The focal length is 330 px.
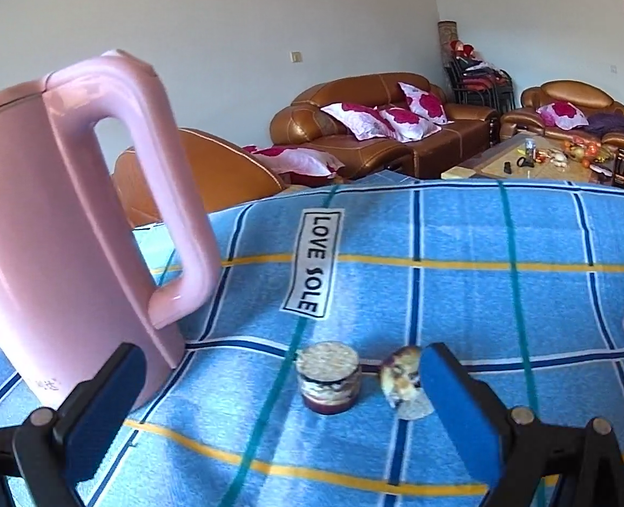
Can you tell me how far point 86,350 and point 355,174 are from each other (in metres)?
1.682

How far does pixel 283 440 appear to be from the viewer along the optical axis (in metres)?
0.157

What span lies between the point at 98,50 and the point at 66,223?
6.900 feet

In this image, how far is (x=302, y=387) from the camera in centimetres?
17.0

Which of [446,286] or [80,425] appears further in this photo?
[446,286]

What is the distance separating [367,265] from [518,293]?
0.119 meters

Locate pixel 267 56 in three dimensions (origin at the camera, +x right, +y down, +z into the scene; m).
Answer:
(-0.307, -1.478, 2.155)

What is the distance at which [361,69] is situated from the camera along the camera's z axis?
8.963 feet

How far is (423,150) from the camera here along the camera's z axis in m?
1.996

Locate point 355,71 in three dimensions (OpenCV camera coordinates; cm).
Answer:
(43.4, -166.4, 269.7)

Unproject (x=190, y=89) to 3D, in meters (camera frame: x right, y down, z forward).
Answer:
(-0.781, -1.090, 1.894)

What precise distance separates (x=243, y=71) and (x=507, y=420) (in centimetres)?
248.6

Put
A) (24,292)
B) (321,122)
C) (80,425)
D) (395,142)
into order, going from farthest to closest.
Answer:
(321,122) > (395,142) > (24,292) > (80,425)

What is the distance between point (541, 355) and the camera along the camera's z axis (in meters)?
0.170

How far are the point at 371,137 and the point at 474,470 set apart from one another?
207.5cm

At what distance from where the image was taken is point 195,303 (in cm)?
19.2

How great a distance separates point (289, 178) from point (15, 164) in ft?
3.989

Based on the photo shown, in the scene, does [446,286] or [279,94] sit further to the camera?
[279,94]

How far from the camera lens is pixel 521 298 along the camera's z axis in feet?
0.670

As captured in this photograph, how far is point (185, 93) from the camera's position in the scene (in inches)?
74.02

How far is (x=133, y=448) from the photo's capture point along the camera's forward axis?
152 millimetres

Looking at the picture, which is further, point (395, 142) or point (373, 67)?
point (373, 67)

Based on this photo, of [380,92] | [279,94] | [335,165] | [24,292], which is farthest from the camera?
[380,92]
